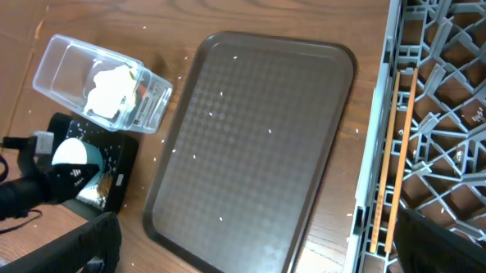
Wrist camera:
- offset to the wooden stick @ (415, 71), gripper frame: Right 0.204 m / up 0.005 m / forward 0.283 m.
